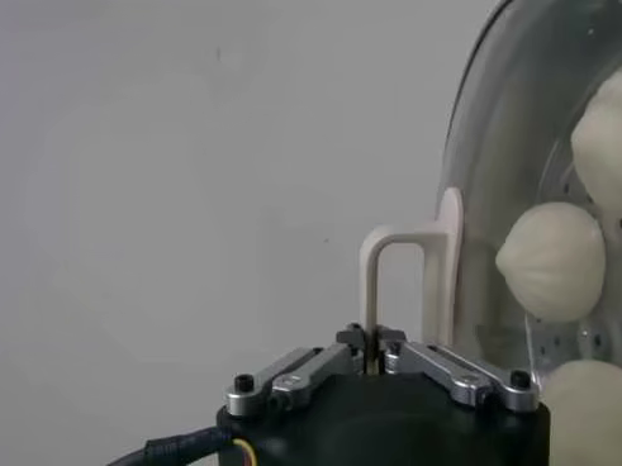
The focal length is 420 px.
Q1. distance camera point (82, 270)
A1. Roughly 57.5 cm from the viewpoint.

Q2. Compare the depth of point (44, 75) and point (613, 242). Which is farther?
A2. Looks like point (44, 75).

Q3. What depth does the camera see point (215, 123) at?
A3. About 51.5 cm.

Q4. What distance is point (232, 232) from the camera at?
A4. Estimated at 54.6 cm.

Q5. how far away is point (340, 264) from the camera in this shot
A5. 55.3 cm.

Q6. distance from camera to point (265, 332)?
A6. Around 58.1 cm.

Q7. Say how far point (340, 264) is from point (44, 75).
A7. Roughly 41.8 cm in a straight line.

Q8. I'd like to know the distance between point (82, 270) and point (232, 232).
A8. Best guess: 20.9 cm.

